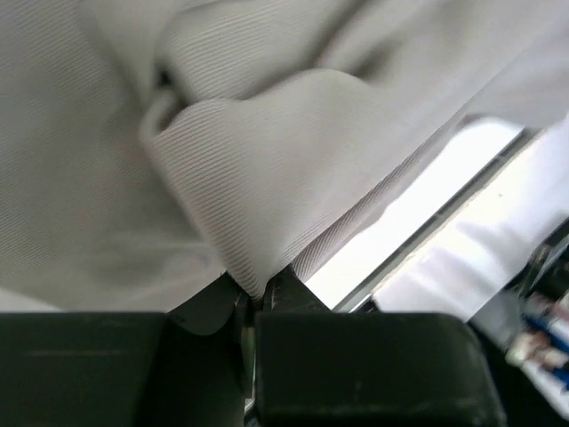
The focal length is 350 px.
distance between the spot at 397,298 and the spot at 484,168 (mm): 173
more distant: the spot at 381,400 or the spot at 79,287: spot at 79,287
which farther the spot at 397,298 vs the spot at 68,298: spot at 397,298
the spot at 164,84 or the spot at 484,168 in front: spot at 164,84
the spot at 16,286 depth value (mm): 140
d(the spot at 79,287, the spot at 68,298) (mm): 7
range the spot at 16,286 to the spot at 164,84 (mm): 102
